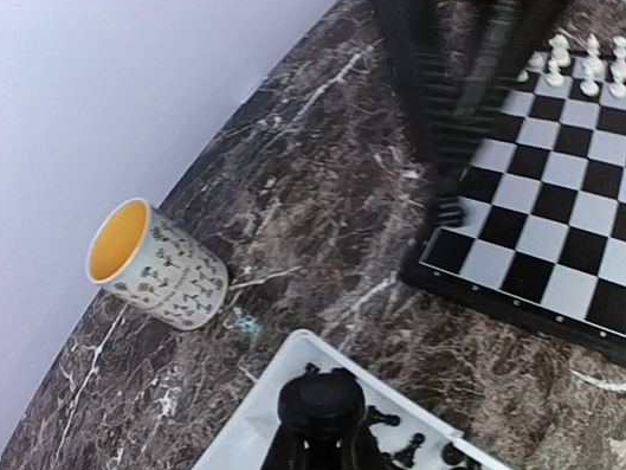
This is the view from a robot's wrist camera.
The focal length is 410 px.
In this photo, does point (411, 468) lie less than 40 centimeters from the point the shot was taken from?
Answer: yes
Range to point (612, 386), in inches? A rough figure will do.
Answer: around 8 inches
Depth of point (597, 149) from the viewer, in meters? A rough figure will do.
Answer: around 0.26 meters
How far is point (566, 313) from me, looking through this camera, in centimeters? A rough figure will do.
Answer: around 22 centimeters
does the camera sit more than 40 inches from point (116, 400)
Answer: no
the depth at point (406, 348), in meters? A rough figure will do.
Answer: around 0.29 meters
